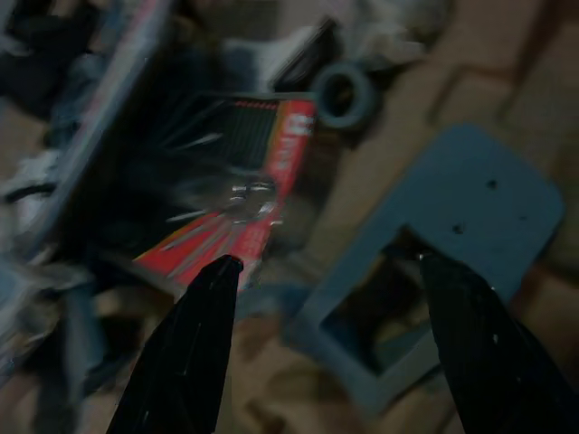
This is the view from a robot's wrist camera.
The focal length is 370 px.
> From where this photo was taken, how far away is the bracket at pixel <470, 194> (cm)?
That's 11.4 centimeters.
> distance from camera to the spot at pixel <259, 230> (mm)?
Approximately 160 millimeters.
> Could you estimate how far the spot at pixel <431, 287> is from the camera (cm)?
Somewhere near 9.6 centimeters.
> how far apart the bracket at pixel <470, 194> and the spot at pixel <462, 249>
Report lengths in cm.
I get 1.8 centimeters.
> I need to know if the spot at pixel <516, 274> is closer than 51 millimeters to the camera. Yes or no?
no
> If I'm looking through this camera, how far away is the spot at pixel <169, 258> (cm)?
Its depth is about 17.9 centimeters.
